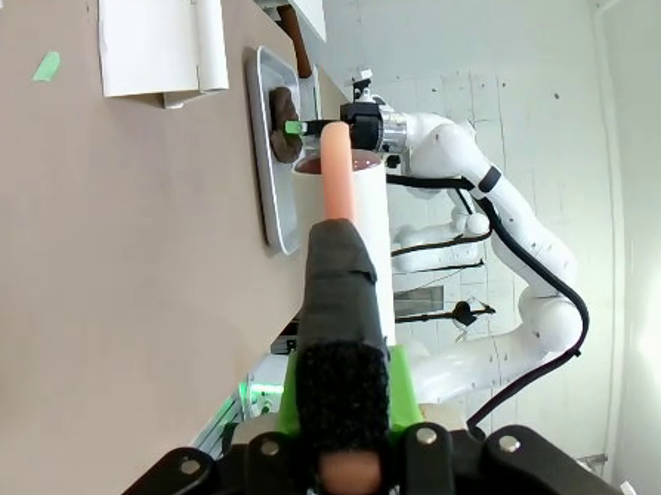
**Question:** Which is further off, the spot at pixel (655, 253) or the spot at pixel (502, 353)?
**Answer:** spot at pixel (655, 253)

**Question:** Is the spot at pixel (323, 28) nearer to the point the photo was taken from than the spot at pixel (518, 87)? Return a boolean.
**Answer:** True

**Question:** Distance, the spot at pixel (323, 28) to the spot at pixel (655, 253) in metres? Digits only.
**Answer:** 2.53

**Question:** Quick one: depth of the spot at pixel (195, 99) in metres? Digits only.
**Answer:** 0.62

**Question:** The spot at pixel (518, 87) from the spot at pixel (502, 353), distance in metres? Digits only.
**Answer:** 3.32

**Question:** How far into the scene is the spot at pixel (21, 482), counting from the camera in metres? Digits only.
**Answer:** 0.28

